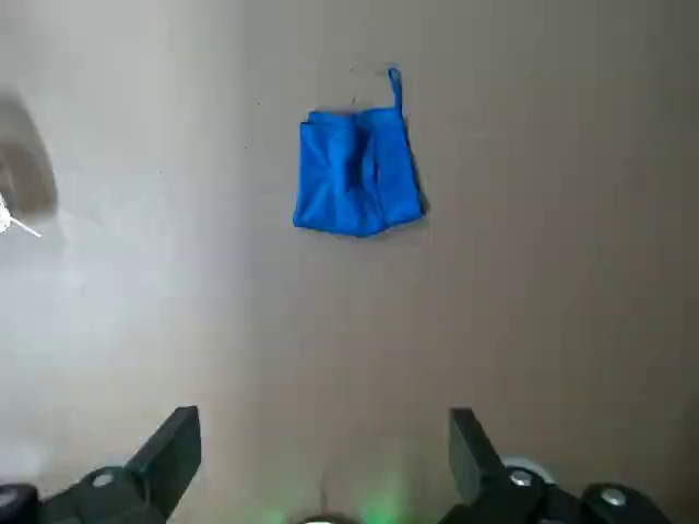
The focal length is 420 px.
[request] The spot at x=383, y=391: how much farther than the spot at x=521, y=124, in centimetres?
[reply] approx. 9.3cm
[request] Which is farther from the spot the photo was taken from, the spot at x=348, y=33 or the spot at x=332, y=405?
[reply] the spot at x=332, y=405
[request] distance from camera to the spot at x=204, y=301, in centimetres?
[reply] approx. 58.5cm
[request] I'd like the distance from the camera to the spot at x=390, y=199. I need it in centimetres.
[reply] approx. 53.9cm
[request] what depth is the spot at x=67, y=49 at
I need it in centimetres.
[reply] approx. 50.4cm
[request] Could you tell me how far apart the spot at x=332, y=405 and the spot at x=521, y=124 really are, in centimetres?
[reply] approx. 46.4cm
